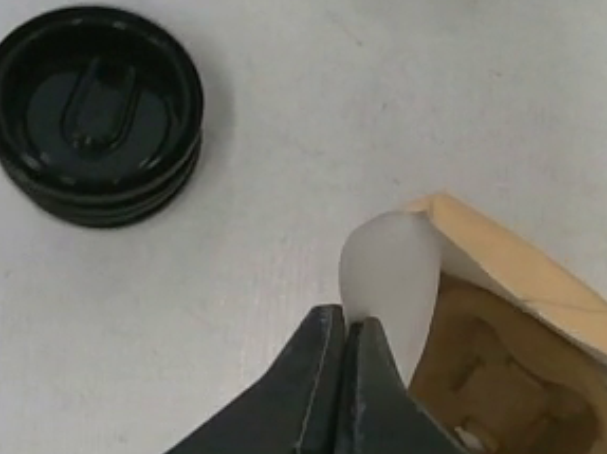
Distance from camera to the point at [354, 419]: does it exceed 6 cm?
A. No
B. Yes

B.

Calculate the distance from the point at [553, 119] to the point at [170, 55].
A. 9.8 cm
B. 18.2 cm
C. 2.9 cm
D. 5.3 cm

B.

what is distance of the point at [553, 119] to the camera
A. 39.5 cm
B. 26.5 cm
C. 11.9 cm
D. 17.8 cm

A.

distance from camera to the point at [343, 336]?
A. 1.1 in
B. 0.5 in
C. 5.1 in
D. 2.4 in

C.

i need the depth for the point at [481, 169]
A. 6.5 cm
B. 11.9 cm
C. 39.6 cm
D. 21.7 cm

C.

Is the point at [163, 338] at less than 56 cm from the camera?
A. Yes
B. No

A.

